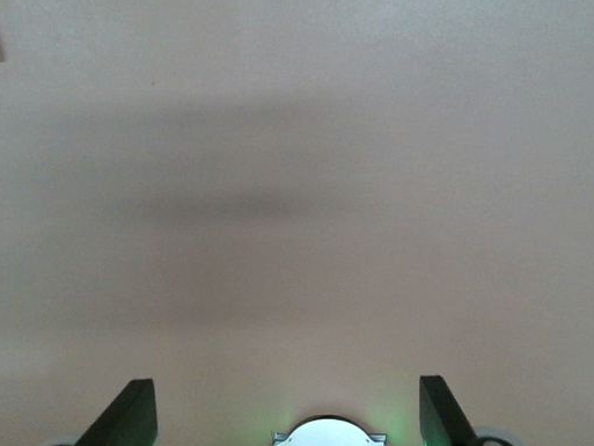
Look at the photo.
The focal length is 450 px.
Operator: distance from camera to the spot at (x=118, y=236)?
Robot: The spot at (x=118, y=236) has a depth from the camera of 0.622 m.
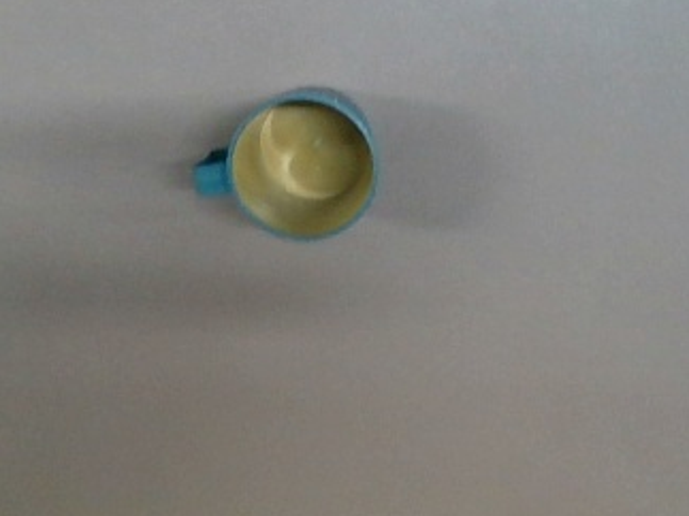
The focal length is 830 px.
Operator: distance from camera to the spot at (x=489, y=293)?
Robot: The spot at (x=489, y=293) has a depth from the camera of 0.568 m.
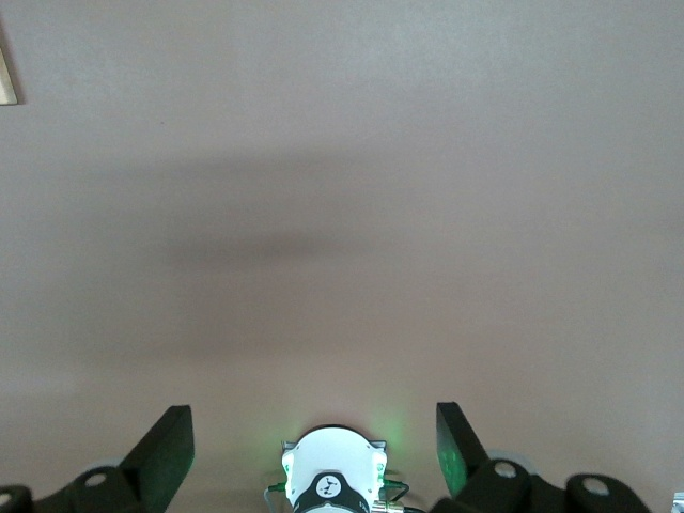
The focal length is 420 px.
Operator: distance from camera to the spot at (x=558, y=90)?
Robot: The spot at (x=558, y=90) has a depth from the camera of 0.516 m.
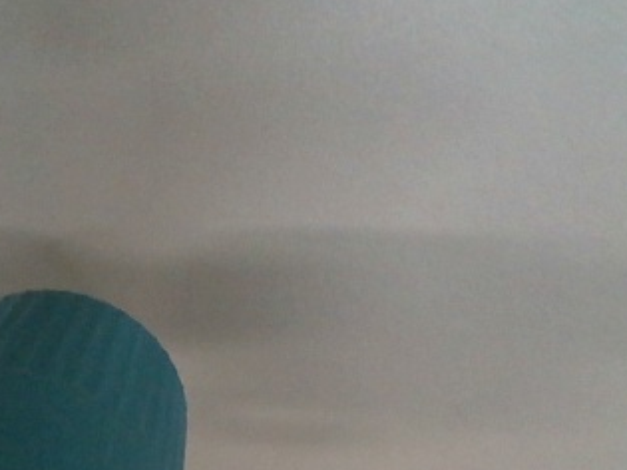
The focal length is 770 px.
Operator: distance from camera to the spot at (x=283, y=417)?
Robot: The spot at (x=283, y=417) has a depth from the camera of 0.318 m.
